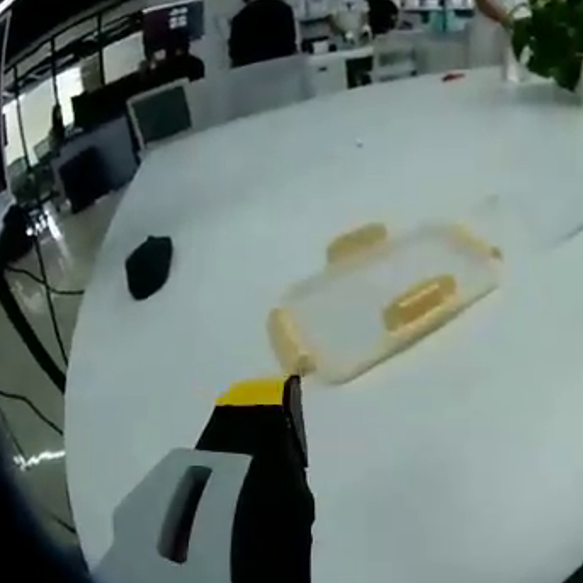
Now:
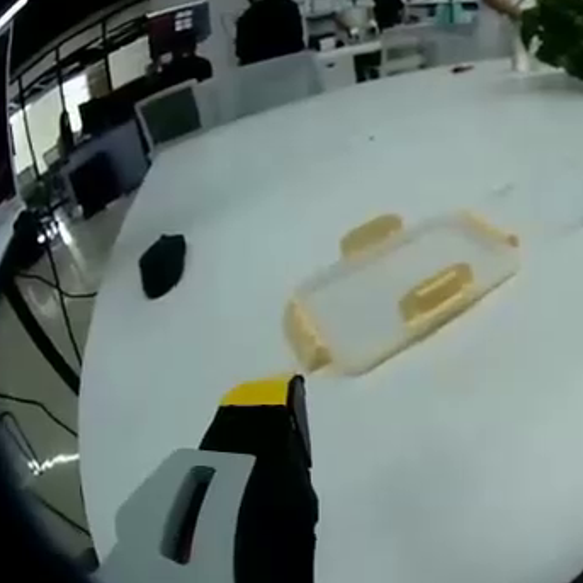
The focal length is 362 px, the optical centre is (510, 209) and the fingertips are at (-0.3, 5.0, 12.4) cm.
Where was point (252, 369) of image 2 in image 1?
[241, 373]
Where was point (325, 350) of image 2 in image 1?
[309, 359]
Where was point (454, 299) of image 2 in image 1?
[437, 311]
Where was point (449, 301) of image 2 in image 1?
[432, 312]
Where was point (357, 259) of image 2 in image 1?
[342, 268]
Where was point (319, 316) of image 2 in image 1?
[303, 324]
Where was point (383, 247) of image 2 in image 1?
[368, 256]
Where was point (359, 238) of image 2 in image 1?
[345, 247]
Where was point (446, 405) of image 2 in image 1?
[429, 415]
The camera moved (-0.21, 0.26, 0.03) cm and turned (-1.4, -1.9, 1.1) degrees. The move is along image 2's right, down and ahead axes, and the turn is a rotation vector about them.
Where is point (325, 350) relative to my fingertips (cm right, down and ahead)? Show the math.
Same point in image 1: (309, 359)
Lens distortion: too large to triangulate
Estimated depth ≈ 20.4 cm
Right of the camera ≈ -12.3 cm
Down from the camera ≈ 9.4 cm
From the fingertips = (right, down, depth) - fingertips = (-12.3, 9.4, 20.4) - (-0.3, 5.0, 12.4) = (-12.0, 4.4, 8.0) cm
Is that point where the fingertips would close? no
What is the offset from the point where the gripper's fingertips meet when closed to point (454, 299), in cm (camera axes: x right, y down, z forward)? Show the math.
Same point in image 1: (437, 311)
Lens distortion: small
Without the rotation = (437, 311) rotated by (1.4, 1.9, -1.1) degrees = (452, 302)
Disparity in y = 302 - 299 = 3 px, too small to triangulate
Estimated depth ≈ 24.6 cm
Right of the camera ≈ -3.9 cm
Down from the camera ≈ 6.4 cm
From the fingertips = (right, down, depth) - fingertips = (-3.9, 6.4, 24.6) - (-0.3, 5.0, 12.4) = (-3.6, 1.4, 12.2) cm
Is that point where the fingertips would close? no
